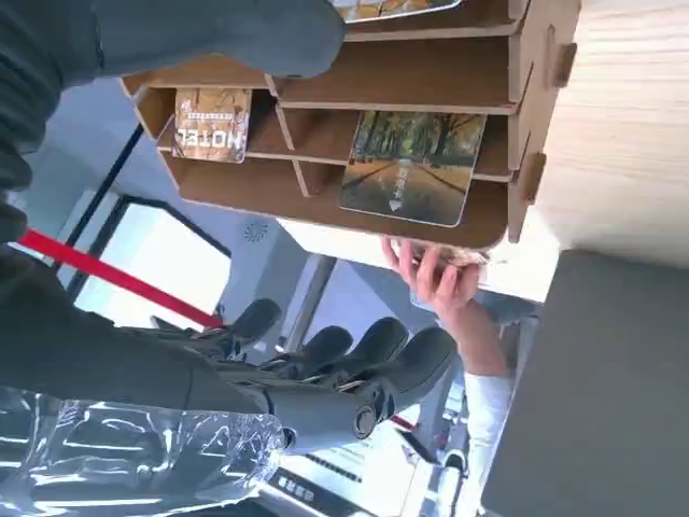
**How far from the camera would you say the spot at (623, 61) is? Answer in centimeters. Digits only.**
23.3

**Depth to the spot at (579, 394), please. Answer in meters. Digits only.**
0.333

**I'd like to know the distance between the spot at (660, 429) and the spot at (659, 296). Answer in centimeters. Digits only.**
11.5

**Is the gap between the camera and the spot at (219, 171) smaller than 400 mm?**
Yes

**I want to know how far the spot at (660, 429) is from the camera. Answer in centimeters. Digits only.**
30.9

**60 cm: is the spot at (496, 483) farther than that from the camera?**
No

